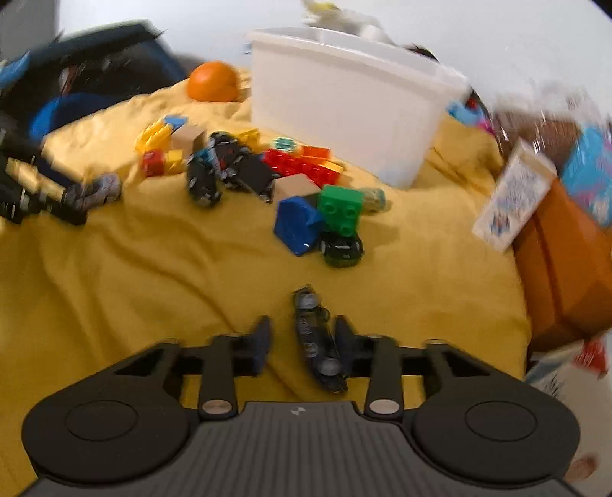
Operator: Could you work out the distance between the spot at pixel (282, 119) and the spot at pixel (246, 241) (centimetres)? Round it.
Robot: roughly 21 centimetres
Operator: Judge whether the spot at pixel (461, 125) lies more than 60 centimetres away from the camera.
Robot: nope
Operator: The spot at pixel (316, 60) — depth (centimetres)? Round it.
Robot: roughly 25 centimetres
